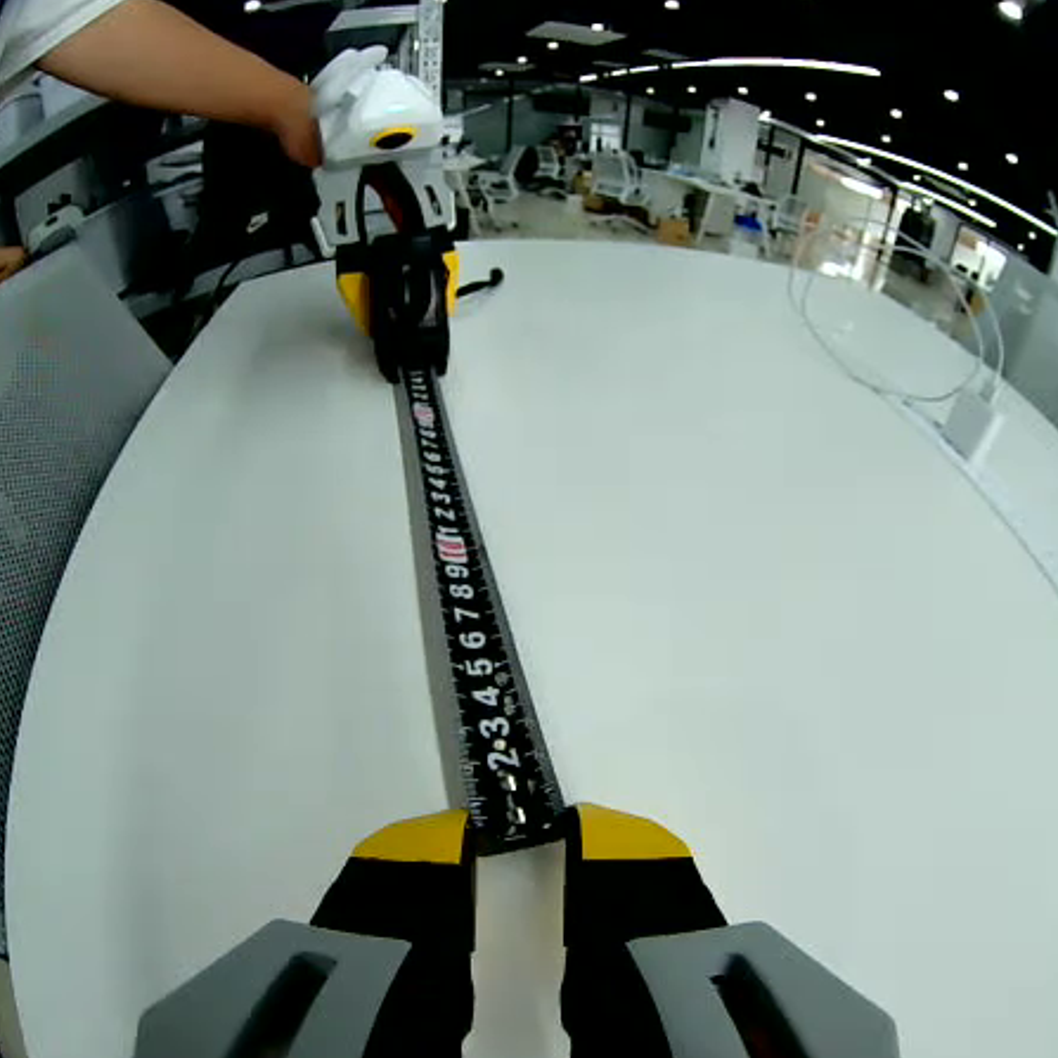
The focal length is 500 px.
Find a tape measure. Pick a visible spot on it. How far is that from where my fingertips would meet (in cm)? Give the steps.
Where the fingertips would meet: pixel (539, 788), depth ≈ 12.5 cm
Tape measure: pixel (512, 796), depth ≈ 11.4 cm
Ahead = object depth - fingertip depth = 11.4 - 12.5 = -1.1 cm
Right of the fingertips ≈ -0.7 cm
Down from the fingertips ≈ -0.4 cm
Distance = √(ahead² + right² + down²) = √((-1.1)² + (-0.7)² + (-0.4)²) = 1.4 cm
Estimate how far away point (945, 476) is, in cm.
25.2
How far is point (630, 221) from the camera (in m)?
3.91
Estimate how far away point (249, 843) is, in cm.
11.1
